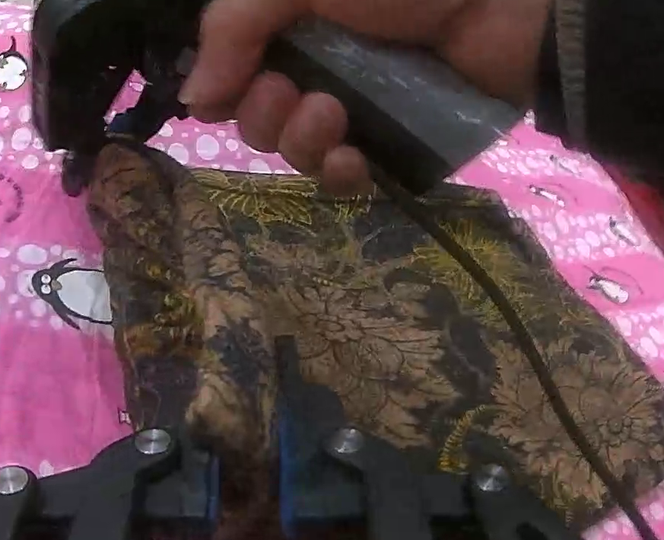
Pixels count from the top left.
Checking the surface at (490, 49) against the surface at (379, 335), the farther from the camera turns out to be the surface at (379, 335).
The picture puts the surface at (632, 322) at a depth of 404mm.
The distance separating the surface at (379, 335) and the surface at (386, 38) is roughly 190mm.
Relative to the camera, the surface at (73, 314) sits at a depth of 221mm.
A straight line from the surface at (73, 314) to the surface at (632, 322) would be 483mm long.
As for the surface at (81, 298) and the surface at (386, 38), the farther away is the surface at (81, 298).
